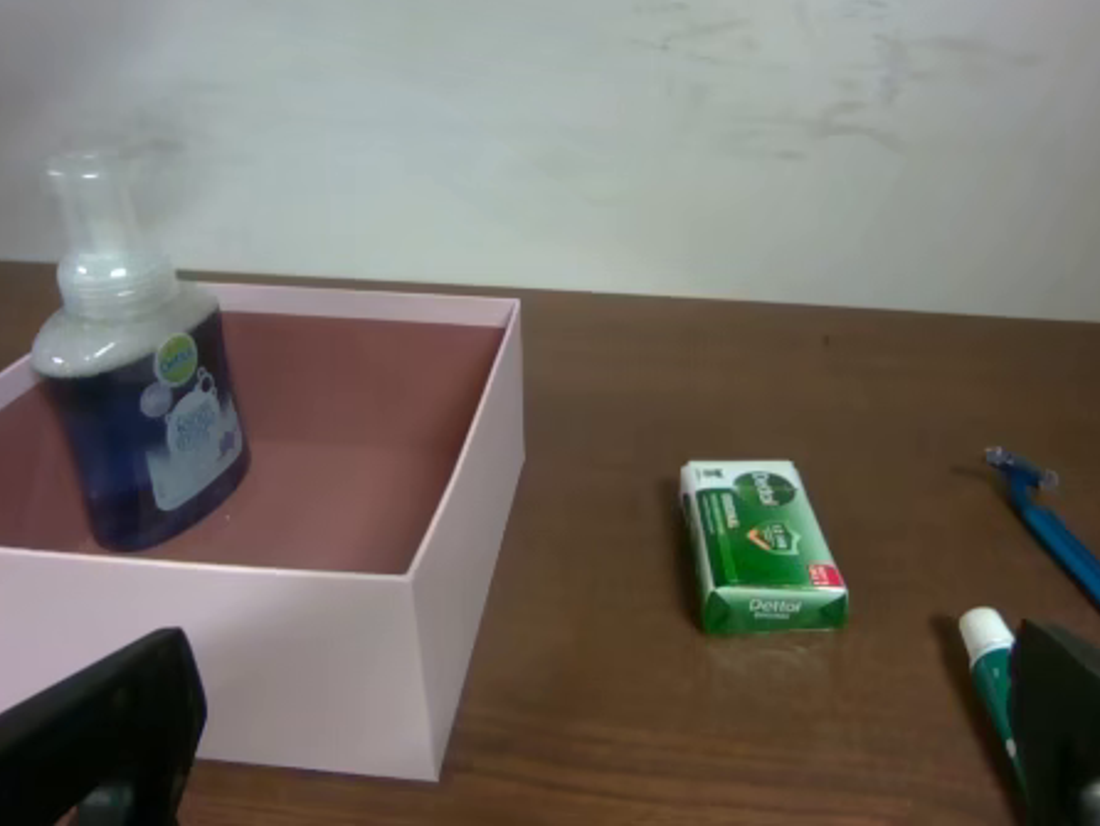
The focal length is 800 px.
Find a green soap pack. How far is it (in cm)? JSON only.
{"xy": [770, 578], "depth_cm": 31.5}
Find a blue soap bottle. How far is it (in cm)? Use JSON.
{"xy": [129, 346], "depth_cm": 31.8}
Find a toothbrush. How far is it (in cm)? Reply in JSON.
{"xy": [1027, 479], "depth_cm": 40.5}
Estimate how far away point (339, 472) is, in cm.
41.5
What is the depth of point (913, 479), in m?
0.420
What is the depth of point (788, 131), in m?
0.560
